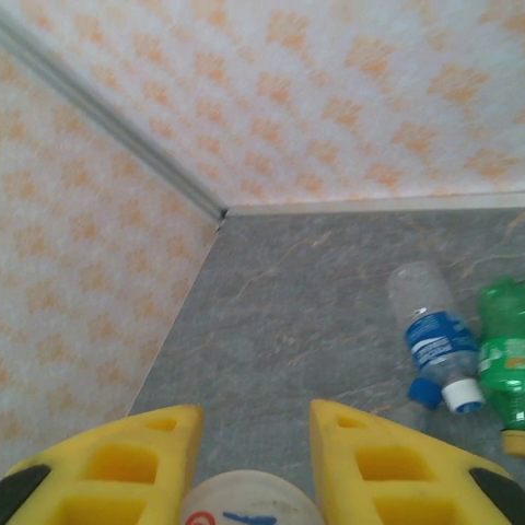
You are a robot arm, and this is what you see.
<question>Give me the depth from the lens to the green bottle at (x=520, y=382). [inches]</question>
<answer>~14.1 inches</answer>
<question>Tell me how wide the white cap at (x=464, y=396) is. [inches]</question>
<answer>~1.3 inches</answer>
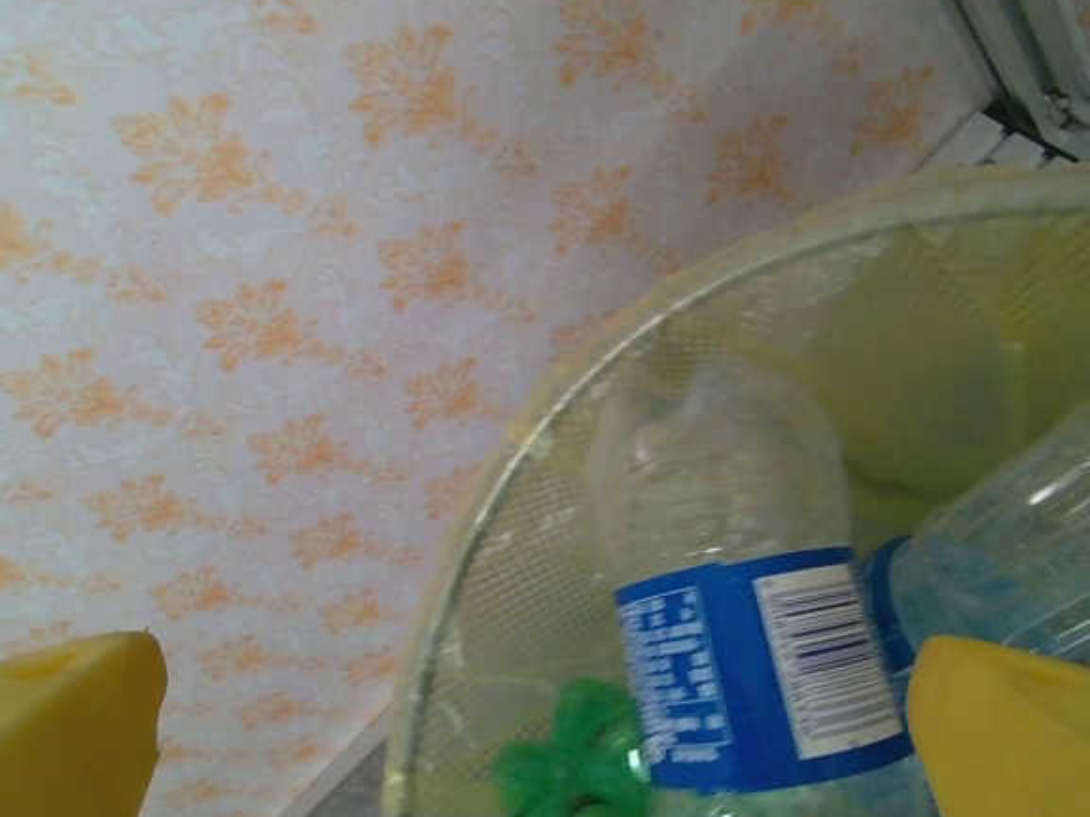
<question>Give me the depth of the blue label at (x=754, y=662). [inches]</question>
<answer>~5.6 inches</answer>
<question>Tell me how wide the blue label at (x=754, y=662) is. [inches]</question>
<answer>~2.0 inches</answer>
